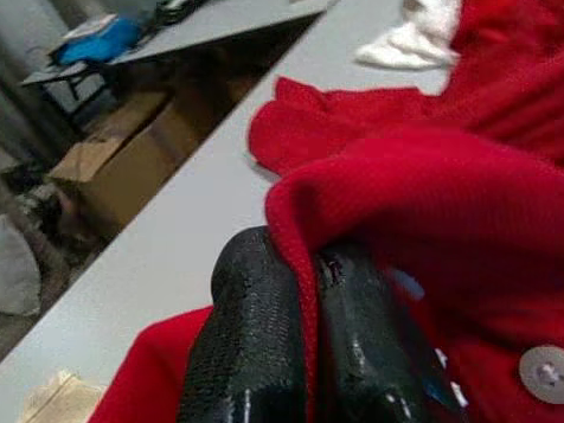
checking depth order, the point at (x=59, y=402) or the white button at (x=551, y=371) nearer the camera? The white button at (x=551, y=371), I think.
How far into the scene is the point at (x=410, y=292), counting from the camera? Maybe 9.6 centimeters.
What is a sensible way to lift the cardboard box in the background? Support it from underneath
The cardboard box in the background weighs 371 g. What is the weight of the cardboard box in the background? 371 g
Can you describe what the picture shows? Two dark gripper fingers hold a fold of red cloth over a white tabletop, with a cardboard box and other clutter in the background.
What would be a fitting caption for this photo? A black gripper pinches a fold of red fabric on a white table.
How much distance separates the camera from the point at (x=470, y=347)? It's 10.3 centimeters away.
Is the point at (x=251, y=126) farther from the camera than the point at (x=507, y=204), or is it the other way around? The point at (x=251, y=126) is further.
